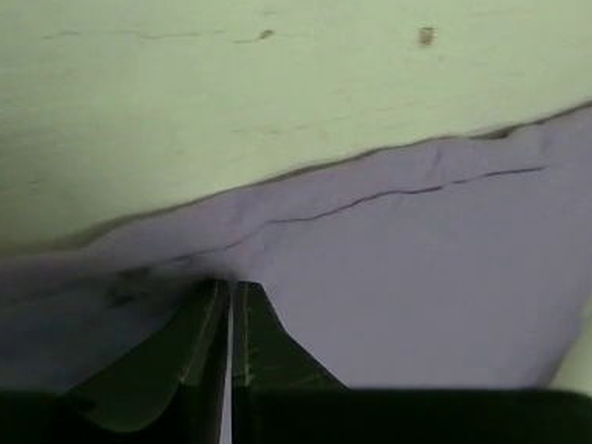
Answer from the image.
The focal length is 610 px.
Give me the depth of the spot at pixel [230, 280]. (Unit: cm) about 15.0 cm
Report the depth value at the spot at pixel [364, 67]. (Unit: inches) about 6.0 in
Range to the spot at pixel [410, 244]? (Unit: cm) about 20.5 cm
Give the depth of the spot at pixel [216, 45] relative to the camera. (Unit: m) about 0.119 m
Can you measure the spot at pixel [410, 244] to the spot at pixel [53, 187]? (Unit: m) about 0.127 m
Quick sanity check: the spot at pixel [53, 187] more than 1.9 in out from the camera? yes
